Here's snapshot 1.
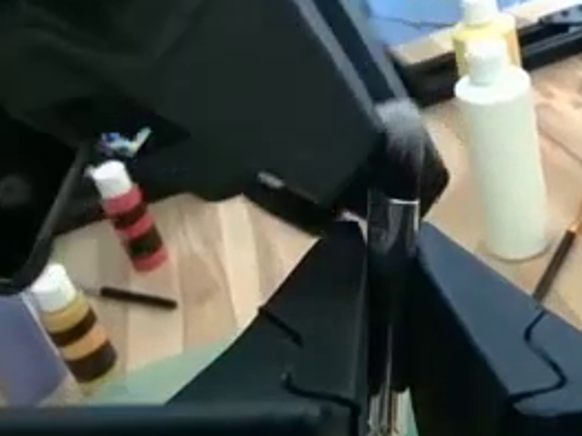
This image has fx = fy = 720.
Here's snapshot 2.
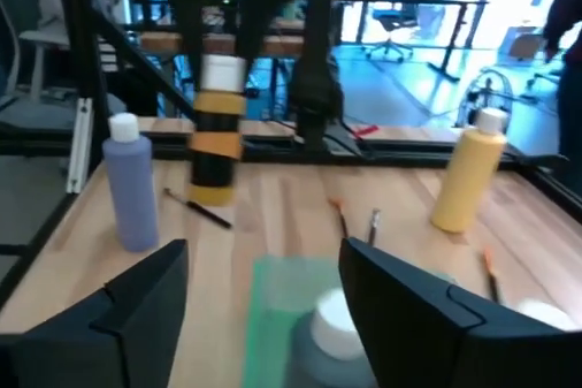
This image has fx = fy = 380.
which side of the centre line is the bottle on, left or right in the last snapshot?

left

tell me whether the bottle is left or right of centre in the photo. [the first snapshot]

right

